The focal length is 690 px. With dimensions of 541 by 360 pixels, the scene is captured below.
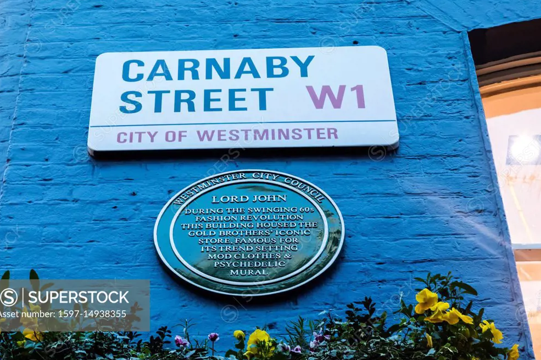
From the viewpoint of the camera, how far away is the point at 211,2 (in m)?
5.00

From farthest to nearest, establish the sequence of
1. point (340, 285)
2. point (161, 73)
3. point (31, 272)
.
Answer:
point (161, 73), point (340, 285), point (31, 272)

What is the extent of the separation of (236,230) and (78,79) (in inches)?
64.1

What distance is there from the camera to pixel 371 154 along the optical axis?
427 centimetres

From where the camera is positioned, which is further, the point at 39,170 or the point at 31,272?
the point at 39,170

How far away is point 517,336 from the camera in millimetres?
3601

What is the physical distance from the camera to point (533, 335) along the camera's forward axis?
4029mm

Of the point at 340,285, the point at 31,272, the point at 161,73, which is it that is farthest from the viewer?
the point at 161,73

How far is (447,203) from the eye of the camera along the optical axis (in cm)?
407

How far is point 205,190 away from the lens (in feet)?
13.3

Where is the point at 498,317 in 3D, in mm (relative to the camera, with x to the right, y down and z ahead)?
(1211, 729, 3665)

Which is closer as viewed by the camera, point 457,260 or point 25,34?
point 457,260

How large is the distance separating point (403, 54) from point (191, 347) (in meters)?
2.57

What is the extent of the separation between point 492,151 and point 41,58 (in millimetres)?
3209

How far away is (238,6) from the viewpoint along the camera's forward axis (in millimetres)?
4975

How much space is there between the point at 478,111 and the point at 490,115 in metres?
0.83

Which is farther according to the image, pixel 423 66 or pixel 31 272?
pixel 423 66

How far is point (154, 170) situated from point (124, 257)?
0.61 metres

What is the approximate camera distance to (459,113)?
4.43 m

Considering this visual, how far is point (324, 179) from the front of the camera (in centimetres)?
417

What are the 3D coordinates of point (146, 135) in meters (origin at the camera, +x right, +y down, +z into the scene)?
(-0.77, -0.28, 4.29)

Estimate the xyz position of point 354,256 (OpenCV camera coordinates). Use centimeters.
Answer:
(47, 43, 388)

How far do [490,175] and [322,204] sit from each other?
41.8 inches
